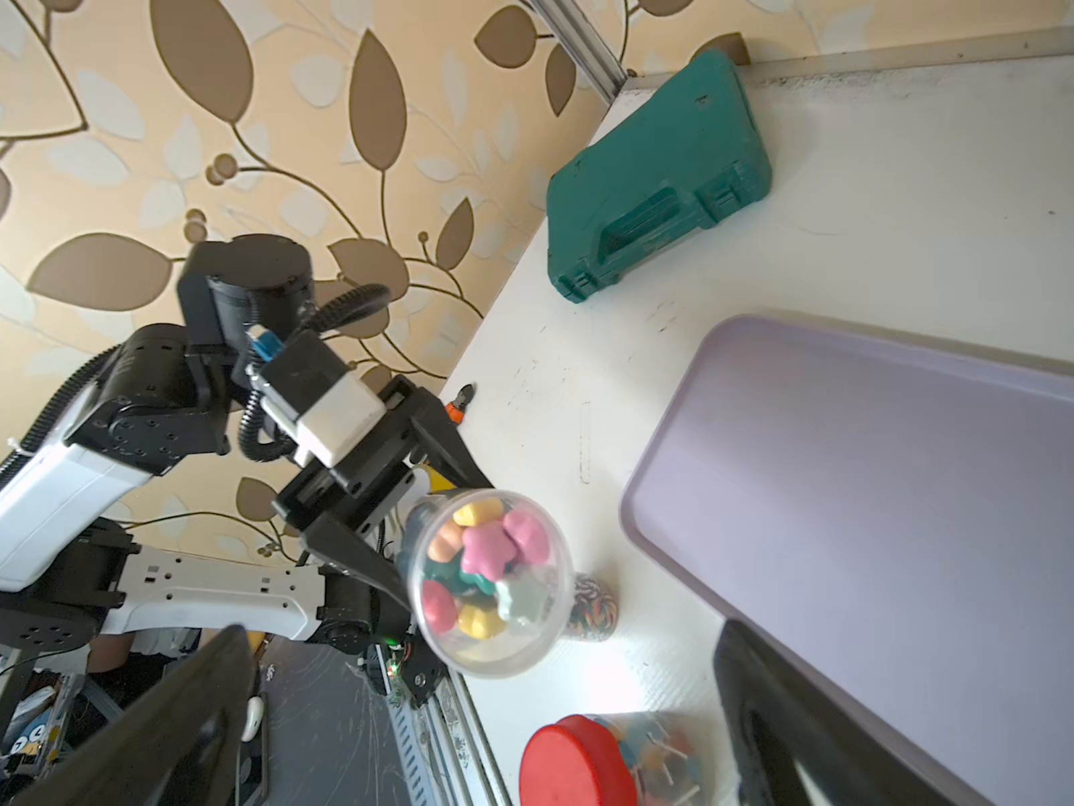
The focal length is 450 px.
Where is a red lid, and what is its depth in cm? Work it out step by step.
Position in the image: (575, 770)
Opposite edges: (522, 760), (623, 760)
Span in pixels = 623 - 522 = 101 px
Actual span ~ 6.3 cm
Depth = focal length * actual span / span in pixels = 450 * 6.3 / 101 = 28.1 cm
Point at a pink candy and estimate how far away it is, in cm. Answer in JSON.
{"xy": [521, 524], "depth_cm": 17.7}
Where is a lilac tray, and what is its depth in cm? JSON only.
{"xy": [866, 488], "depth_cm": 30.4}
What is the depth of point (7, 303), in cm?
56.8
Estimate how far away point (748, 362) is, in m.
0.39
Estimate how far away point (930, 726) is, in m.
0.25
